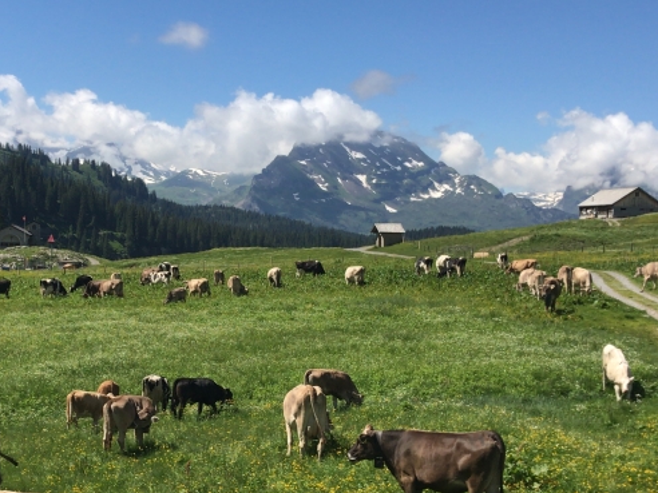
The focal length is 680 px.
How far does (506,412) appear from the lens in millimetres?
24597

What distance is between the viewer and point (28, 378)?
30.8m

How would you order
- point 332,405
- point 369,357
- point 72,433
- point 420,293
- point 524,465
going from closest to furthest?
point 524,465, point 72,433, point 332,405, point 369,357, point 420,293

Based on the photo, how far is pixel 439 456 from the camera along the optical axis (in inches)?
564

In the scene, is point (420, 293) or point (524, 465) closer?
point (524, 465)

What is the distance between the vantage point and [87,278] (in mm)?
65116

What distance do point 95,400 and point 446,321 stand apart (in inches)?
1047

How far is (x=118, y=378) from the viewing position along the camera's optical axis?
101 ft

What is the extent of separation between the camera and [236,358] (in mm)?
35631

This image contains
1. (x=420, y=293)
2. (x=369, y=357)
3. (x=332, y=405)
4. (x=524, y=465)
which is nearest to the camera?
(x=524, y=465)

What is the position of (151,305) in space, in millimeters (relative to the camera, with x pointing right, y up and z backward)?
(-14855, -4955, -54904)

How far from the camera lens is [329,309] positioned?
5041 cm

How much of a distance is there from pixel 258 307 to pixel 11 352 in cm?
1951

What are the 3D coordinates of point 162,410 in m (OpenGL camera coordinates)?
(-6.84, -6.76, -26.73)

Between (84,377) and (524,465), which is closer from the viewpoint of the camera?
(524,465)

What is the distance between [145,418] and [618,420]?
1605 centimetres

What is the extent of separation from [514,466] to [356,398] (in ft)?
31.4

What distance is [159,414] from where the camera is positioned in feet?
85.2

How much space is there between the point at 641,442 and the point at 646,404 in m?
5.60

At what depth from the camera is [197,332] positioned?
43.0 m

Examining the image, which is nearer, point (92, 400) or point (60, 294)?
point (92, 400)

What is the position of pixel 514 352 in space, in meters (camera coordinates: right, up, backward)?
(9.09, -5.40, -35.29)

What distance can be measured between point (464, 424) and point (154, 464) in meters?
9.61
